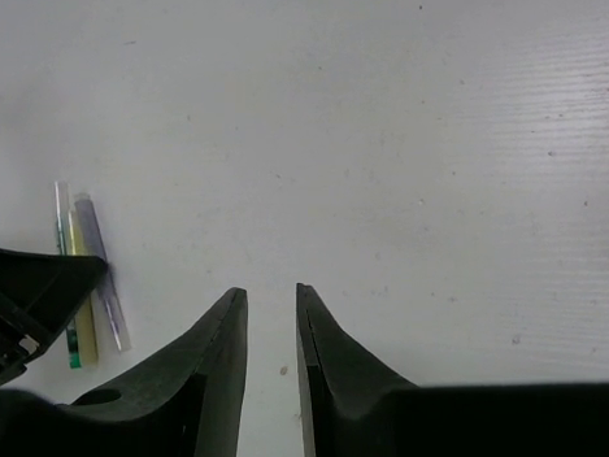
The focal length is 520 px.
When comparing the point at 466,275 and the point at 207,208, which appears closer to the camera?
the point at 466,275

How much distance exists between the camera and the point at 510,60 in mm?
253

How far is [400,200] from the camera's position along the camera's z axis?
0.275 metres

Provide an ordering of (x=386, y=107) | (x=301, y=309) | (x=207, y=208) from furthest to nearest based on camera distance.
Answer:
(x=207, y=208) > (x=386, y=107) > (x=301, y=309)

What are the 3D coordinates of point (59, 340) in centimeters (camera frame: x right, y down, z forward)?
(-18.8, 8.6, 38.6)

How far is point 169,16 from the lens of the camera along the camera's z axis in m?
0.348

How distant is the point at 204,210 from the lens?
329mm

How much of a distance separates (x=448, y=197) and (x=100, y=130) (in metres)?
0.255

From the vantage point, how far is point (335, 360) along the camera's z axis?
90mm

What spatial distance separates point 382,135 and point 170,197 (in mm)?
148

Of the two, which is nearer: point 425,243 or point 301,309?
point 301,309

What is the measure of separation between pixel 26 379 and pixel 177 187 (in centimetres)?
21.2

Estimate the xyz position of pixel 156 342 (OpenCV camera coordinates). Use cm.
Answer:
(-10.0, 7.7, 34.3)

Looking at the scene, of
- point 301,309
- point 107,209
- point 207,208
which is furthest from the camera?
point 107,209

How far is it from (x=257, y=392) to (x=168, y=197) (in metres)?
0.140

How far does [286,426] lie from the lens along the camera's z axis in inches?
11.78

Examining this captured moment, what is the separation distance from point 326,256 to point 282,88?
0.104m

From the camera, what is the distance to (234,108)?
322 millimetres

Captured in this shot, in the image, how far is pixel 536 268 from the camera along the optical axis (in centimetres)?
24.5

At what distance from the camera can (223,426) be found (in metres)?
0.091

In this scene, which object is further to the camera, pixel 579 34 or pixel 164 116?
pixel 164 116

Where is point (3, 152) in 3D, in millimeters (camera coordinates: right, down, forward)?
(-254, -64, 423)

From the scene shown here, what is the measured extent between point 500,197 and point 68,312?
25.7 centimetres
